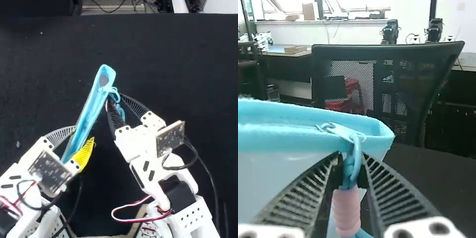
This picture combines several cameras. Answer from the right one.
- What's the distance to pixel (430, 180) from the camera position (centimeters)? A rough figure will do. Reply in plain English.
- The distance from the camera to pixel (430, 180) is 37 cm.
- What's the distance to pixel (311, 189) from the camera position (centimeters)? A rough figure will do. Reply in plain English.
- The distance from the camera to pixel (311, 189) is 10 cm.
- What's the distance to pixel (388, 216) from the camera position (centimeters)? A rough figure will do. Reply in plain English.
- The distance from the camera to pixel (388, 216) is 9 cm.
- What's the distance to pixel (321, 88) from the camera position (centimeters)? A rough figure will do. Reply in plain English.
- The distance from the camera to pixel (321, 88) is 71 cm.
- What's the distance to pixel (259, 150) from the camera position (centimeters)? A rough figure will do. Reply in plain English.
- The distance from the camera to pixel (259, 150) is 12 cm.
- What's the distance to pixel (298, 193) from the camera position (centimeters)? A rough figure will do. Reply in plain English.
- The distance from the camera to pixel (298, 193) is 9 cm.
